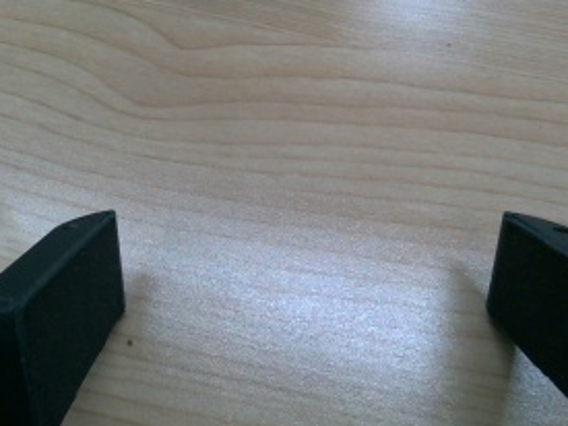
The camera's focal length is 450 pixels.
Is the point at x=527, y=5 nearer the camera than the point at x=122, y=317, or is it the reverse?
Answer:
The point at x=122, y=317.
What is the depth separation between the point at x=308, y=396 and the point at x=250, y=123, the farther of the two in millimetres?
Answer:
About 32 millimeters.
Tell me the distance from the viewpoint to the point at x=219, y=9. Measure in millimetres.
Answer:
About 147 millimeters.
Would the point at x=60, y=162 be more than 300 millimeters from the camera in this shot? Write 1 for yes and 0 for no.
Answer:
0
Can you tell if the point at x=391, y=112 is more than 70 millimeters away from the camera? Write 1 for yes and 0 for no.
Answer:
1
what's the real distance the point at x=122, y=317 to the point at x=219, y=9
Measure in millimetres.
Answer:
About 104 millimeters.
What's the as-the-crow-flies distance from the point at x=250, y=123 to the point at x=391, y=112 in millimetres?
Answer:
About 40 millimeters.
